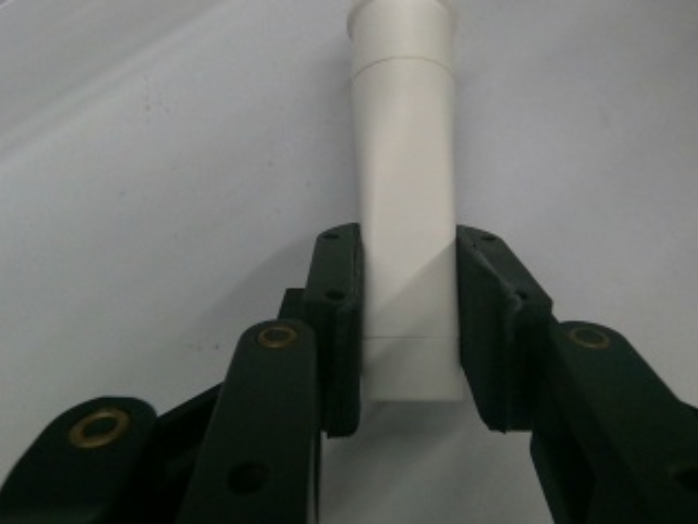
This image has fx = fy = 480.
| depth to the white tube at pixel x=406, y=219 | 86 mm |
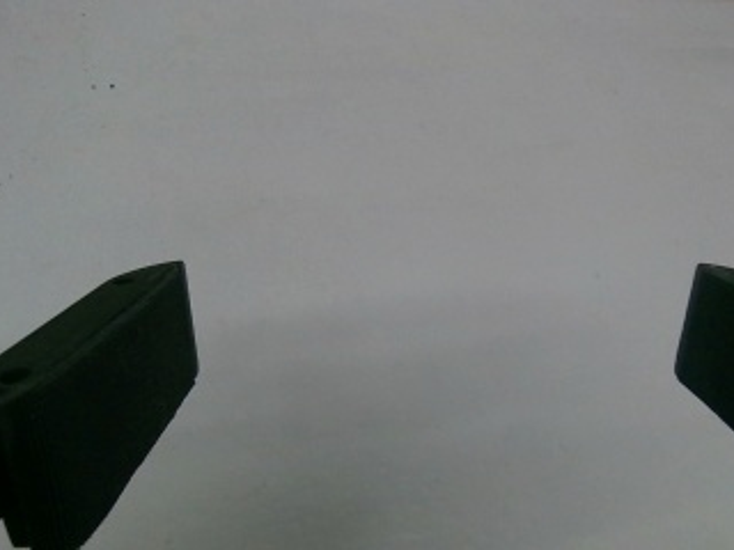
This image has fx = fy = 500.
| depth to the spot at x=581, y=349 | 172 mm |
